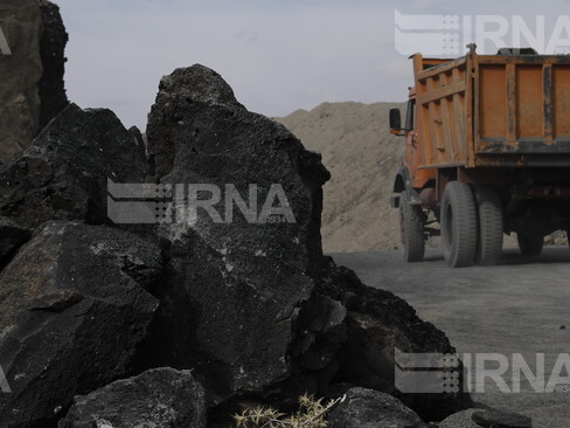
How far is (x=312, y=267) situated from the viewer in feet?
17.0

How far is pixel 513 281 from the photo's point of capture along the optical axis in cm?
1161

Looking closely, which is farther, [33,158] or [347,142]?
[347,142]

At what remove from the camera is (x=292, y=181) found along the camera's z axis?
507 cm

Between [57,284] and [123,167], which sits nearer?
[57,284]

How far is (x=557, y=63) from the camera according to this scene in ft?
42.4

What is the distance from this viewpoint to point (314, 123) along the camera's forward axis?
1856 inches

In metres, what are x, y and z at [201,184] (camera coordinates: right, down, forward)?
(-0.41, -0.15, 5.04)

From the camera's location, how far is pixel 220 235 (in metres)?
4.80

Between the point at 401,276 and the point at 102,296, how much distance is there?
8638 millimetres

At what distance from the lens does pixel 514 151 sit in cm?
1275

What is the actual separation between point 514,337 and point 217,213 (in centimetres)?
373

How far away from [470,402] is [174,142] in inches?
82.1

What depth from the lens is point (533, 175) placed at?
1338 centimetres

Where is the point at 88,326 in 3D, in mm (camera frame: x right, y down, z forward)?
(-806, 461, 4253)

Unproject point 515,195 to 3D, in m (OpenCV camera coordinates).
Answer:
(3.02, -0.24, 13.50)

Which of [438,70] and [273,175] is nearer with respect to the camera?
[273,175]

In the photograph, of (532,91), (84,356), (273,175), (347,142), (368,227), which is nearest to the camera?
(84,356)

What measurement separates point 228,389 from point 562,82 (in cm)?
952

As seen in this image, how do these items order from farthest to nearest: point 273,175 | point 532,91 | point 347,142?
point 347,142 > point 532,91 > point 273,175

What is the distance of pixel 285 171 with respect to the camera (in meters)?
5.09

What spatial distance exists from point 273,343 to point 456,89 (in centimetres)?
911

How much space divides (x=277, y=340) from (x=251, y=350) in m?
0.12
